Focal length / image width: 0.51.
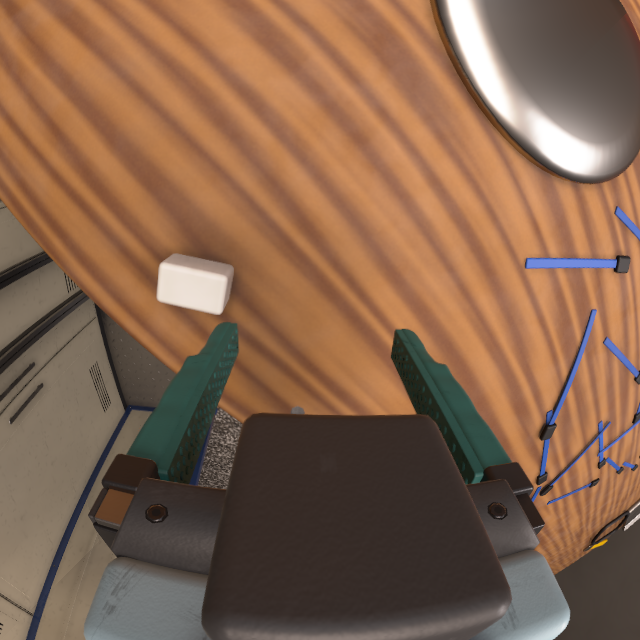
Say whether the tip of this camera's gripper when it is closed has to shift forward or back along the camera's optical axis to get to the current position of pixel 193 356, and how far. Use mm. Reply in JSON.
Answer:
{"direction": "back", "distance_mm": 42}

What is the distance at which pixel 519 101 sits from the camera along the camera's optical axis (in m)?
0.174

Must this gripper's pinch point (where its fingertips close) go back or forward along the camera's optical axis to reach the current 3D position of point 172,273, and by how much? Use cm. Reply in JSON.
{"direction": "forward", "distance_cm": 3.3}

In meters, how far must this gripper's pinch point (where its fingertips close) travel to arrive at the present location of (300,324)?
0.090

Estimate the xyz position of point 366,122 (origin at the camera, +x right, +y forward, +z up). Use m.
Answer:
(0.032, 0.195, 0.135)

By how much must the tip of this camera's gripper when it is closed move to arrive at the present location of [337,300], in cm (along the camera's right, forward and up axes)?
(1.5, 8.2, 2.6)

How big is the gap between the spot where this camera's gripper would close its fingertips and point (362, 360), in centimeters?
11.7

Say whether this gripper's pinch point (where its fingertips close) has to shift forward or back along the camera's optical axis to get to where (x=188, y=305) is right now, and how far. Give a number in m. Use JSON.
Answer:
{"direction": "forward", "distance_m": 0.043}

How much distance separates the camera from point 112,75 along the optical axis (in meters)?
0.158

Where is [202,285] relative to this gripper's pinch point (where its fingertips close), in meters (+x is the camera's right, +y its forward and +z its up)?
(-0.076, 0.038, 0.033)

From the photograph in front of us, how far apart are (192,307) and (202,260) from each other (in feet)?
0.116

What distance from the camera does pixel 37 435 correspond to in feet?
1.653

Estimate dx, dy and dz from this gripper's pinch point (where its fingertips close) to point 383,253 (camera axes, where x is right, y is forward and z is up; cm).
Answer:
(4.9, 6.9, 6.0)

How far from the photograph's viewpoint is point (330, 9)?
15.4cm

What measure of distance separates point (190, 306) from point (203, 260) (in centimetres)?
3.5

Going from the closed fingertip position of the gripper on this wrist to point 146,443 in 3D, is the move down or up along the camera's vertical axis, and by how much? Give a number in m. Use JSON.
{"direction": "down", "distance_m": 0.024}

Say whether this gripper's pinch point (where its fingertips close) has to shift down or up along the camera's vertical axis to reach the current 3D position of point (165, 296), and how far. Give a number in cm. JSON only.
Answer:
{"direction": "up", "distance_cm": 2.7}

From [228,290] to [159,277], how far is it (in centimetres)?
5.0

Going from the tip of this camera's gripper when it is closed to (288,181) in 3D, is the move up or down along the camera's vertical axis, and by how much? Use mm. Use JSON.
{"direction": "up", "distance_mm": 105}

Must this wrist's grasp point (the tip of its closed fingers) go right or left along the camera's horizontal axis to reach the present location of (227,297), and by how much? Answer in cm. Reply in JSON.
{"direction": "left", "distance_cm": 6.4}
